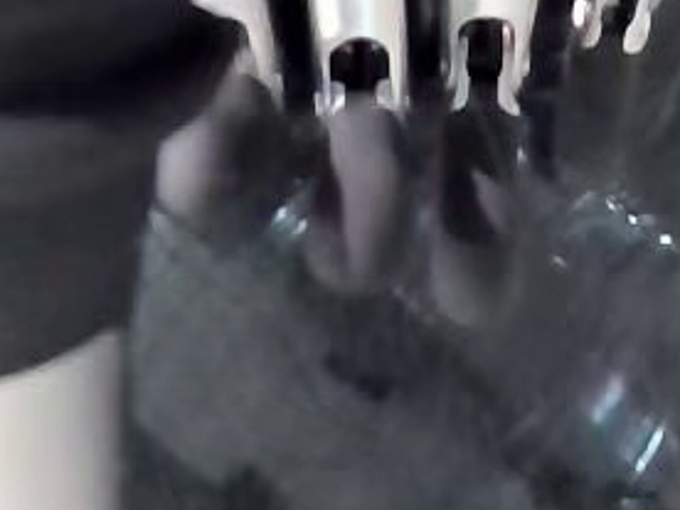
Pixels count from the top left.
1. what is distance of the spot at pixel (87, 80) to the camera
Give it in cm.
roughly 6.1 centimeters
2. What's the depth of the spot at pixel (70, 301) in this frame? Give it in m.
roughly 0.072 meters
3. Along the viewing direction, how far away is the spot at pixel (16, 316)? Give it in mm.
roughly 69 millimeters
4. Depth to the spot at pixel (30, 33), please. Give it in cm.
roughly 5.5 centimeters
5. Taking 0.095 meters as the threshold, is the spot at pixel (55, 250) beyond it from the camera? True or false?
false
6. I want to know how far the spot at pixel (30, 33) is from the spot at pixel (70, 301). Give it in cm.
roughly 2.6 centimeters
